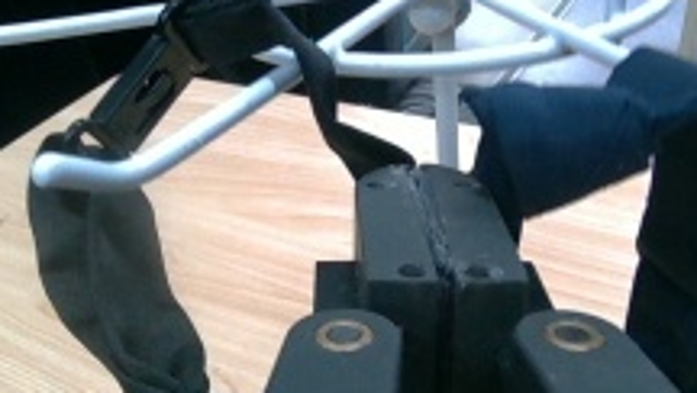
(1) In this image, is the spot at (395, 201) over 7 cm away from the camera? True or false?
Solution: true
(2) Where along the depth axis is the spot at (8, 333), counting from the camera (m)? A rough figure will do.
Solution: 0.36 m
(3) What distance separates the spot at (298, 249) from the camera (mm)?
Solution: 392 mm
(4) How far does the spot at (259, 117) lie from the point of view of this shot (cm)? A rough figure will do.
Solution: 52 cm
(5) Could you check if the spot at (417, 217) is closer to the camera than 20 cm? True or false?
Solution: true
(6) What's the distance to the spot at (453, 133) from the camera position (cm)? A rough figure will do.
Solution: 18 cm
